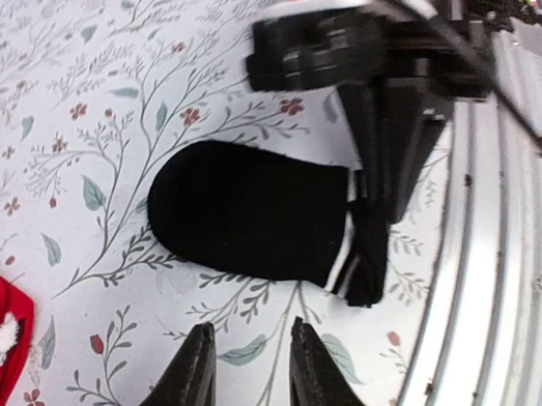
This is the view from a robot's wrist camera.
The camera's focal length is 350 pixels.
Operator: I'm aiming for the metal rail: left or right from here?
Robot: right
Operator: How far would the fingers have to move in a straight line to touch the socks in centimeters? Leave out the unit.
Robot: 10.8
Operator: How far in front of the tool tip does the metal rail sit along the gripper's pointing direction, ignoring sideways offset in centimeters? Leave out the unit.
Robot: 8.4
